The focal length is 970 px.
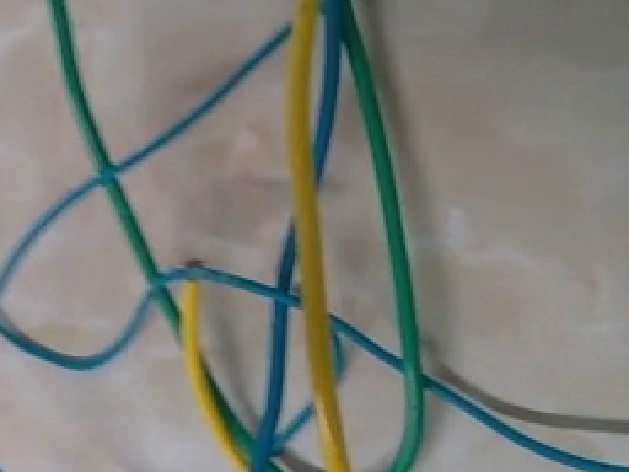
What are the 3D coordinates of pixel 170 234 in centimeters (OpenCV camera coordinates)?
(-2.8, 0.0, 18.7)

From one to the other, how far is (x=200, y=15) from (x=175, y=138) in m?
0.024

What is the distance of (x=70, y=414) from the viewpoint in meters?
0.206

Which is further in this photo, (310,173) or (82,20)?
(82,20)

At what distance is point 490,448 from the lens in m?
0.160

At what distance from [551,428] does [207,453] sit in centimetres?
6.8

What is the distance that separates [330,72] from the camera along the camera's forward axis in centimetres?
16.3

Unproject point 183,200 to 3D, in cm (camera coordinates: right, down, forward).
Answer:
(-2.5, -0.7, 18.4)

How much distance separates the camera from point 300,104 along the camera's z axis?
155 millimetres

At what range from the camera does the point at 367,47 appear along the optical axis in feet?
0.532

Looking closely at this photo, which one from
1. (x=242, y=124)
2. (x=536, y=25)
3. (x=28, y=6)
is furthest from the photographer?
(x=28, y=6)

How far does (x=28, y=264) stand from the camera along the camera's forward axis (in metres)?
0.207

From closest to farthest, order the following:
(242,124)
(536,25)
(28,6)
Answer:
(536,25), (242,124), (28,6)

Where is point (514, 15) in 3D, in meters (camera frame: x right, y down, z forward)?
(0.030, -0.034, 0.150)

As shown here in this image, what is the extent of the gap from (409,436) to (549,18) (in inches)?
2.78

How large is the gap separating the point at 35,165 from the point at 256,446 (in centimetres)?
7.7

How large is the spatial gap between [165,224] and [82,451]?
2.18 inches

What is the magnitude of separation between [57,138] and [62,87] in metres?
0.011

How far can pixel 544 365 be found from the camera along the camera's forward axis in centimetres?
15.4

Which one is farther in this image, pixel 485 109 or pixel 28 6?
pixel 28 6

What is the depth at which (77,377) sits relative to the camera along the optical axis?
0.668 feet

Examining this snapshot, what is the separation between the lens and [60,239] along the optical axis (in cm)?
20.2
